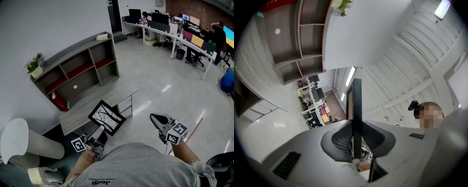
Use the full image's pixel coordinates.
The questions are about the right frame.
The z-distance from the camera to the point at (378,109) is 1.99 meters.
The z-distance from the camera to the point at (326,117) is 2.20 meters.
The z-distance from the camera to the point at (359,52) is 0.85 meters.
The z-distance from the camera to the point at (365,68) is 1.98 meters.
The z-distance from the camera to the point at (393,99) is 1.52 meters.
